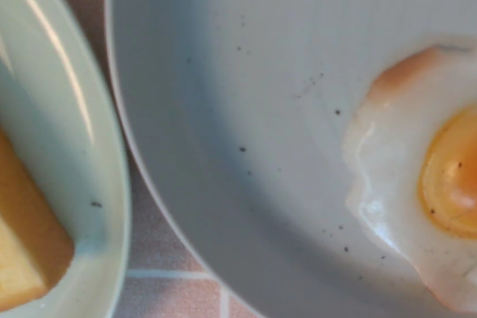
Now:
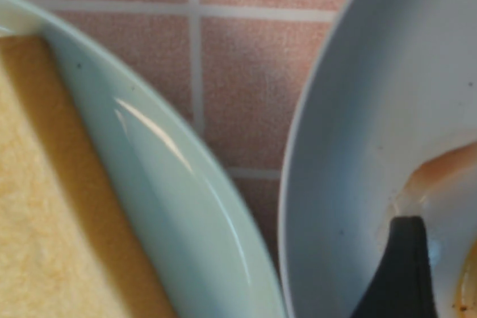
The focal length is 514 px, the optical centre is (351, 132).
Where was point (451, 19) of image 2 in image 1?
out of view
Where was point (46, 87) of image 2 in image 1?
out of view
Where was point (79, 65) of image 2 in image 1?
out of view
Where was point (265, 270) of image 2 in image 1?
[94, 79]
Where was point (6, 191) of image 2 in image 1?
out of view
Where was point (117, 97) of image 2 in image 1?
out of view
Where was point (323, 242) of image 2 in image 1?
[159, 55]
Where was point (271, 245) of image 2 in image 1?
[106, 65]
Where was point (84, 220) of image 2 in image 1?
out of view
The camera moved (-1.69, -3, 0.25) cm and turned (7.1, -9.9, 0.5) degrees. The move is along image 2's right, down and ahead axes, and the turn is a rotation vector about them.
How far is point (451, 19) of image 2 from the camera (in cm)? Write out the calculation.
Same point in image 1: out of view, so can't triangulate
Depth by eye ≈ 12.1 cm
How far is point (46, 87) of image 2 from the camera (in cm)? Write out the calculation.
Same point in image 1: out of view, so can't triangulate
Depth by eye ≈ 12.7 cm
